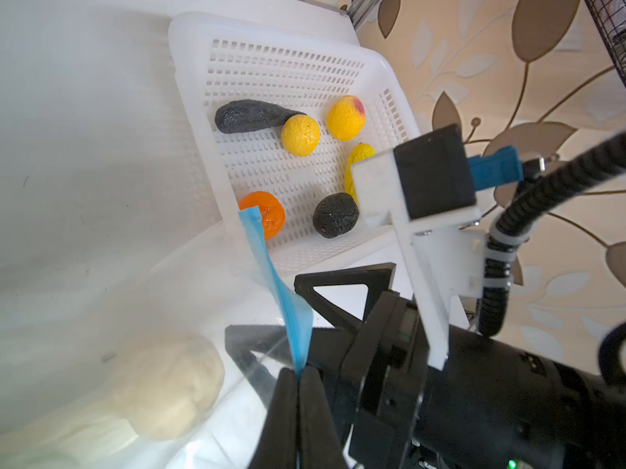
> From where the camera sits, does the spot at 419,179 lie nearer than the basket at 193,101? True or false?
True
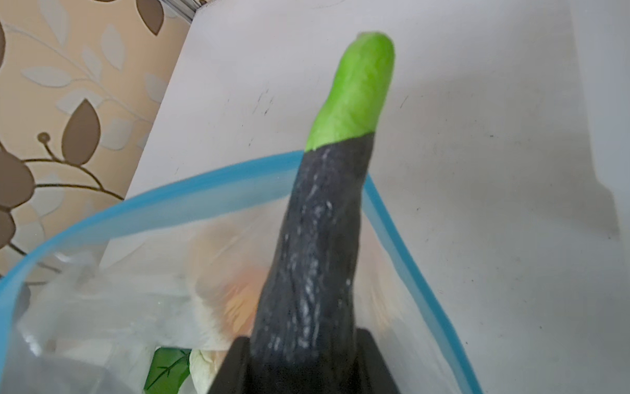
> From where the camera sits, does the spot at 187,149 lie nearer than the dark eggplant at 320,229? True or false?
False
